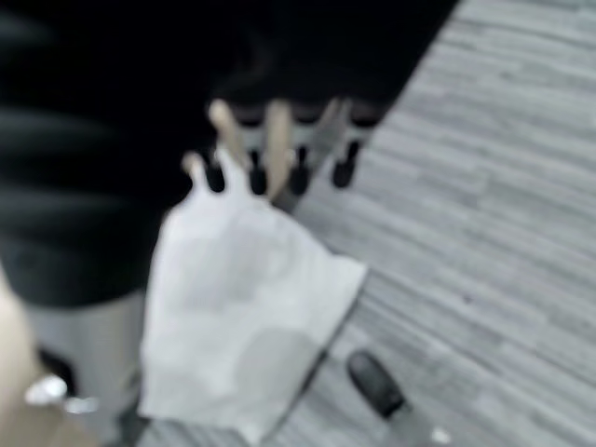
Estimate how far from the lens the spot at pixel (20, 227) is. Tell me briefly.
Depth: 6.3 cm.
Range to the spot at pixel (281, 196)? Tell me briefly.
Maybe 73.4 cm.
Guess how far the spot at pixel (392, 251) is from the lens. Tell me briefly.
About 61.6 cm from the camera.
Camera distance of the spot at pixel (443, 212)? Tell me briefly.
62.6 cm from the camera.
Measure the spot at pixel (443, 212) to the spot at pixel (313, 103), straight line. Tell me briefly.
64.0 cm
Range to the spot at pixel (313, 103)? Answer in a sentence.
I'd say 7.8 cm.
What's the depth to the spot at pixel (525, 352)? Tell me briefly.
Roughly 50.4 cm.
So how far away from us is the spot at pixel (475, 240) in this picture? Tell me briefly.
Depth: 59.0 cm.
